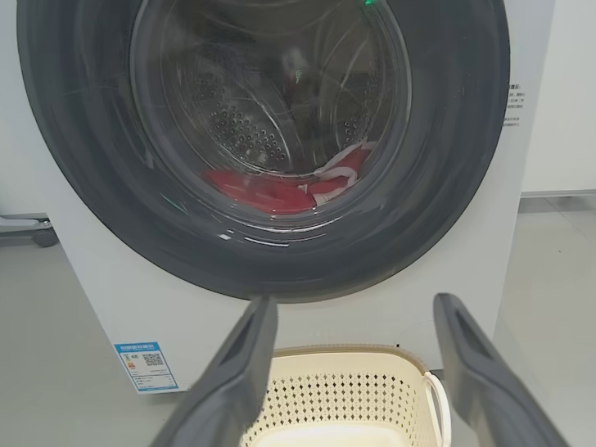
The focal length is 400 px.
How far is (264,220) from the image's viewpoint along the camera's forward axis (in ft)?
1.594

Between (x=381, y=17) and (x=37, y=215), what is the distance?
1.099 m

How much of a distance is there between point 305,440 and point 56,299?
67.0cm

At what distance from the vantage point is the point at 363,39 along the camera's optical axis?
0.411 meters

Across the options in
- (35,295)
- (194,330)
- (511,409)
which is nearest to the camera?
(511,409)

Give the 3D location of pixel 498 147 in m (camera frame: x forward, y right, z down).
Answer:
(0.417, 0.220, -0.082)

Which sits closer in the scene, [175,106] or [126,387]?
[175,106]

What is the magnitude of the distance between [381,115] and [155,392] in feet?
1.680

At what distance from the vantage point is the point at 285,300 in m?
0.479

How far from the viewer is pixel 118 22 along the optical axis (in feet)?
1.268

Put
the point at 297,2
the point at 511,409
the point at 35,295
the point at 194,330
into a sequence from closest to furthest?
1. the point at 511,409
2. the point at 297,2
3. the point at 194,330
4. the point at 35,295

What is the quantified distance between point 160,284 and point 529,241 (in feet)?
2.827

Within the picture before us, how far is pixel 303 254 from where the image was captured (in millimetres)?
455

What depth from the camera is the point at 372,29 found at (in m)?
0.394

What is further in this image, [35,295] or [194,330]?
[35,295]

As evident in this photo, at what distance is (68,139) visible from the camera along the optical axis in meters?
0.401

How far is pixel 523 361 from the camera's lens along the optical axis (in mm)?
614

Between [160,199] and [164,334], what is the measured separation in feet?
0.690

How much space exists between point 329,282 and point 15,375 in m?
0.618

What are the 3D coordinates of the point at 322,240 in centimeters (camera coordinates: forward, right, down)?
(45.5, 2.9, 2.2)

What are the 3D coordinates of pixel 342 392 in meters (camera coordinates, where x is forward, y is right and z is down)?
(0.517, 0.059, 0.227)

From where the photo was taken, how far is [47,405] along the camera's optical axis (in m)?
0.653

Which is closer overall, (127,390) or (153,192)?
(153,192)
